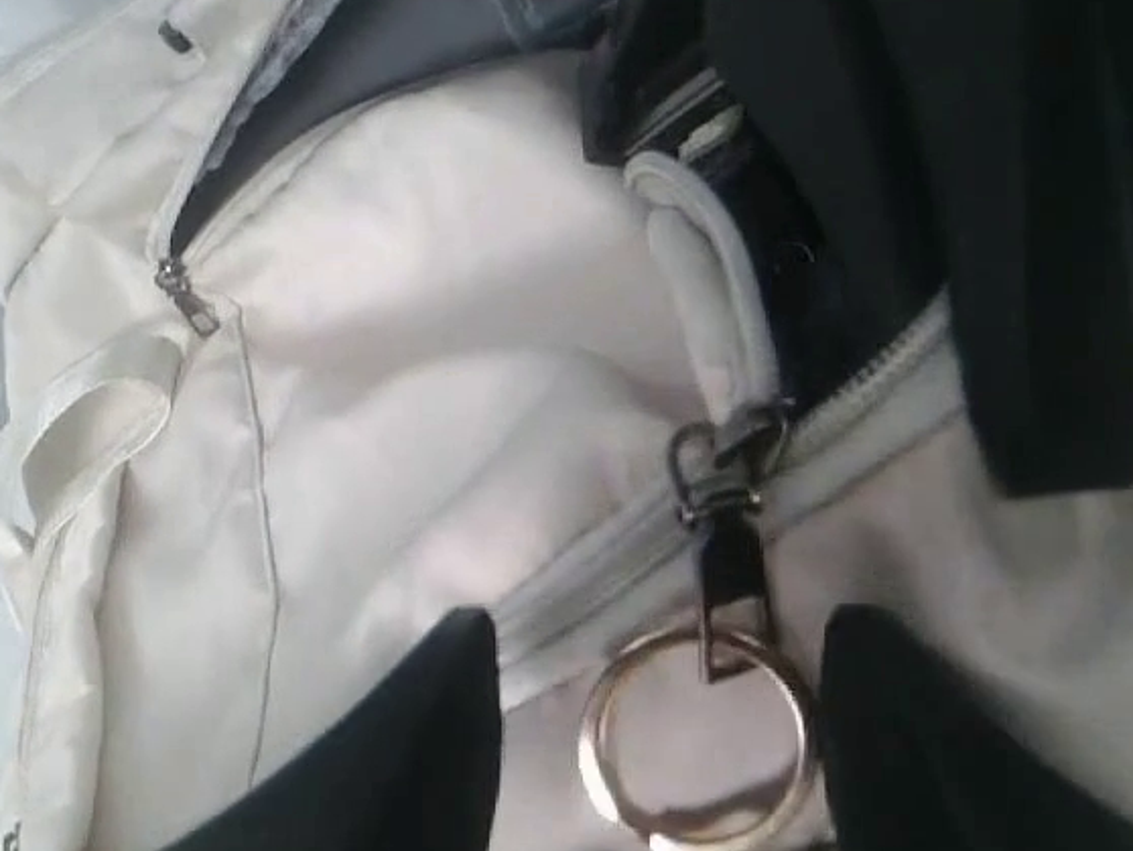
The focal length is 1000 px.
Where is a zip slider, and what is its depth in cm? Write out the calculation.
Location: (173, 279)
Edges: (162, 263), (210, 334)
Apparent size = √((210 - 162)² + (334 - 263)²) = 86 px
True size ≈ 3.4 cm
Distance = focal length × true size / apparent size = 1000 × 3.4 / 86 = 39.5 cm
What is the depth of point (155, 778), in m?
0.309
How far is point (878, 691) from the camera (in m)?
0.099
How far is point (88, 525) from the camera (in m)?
0.386
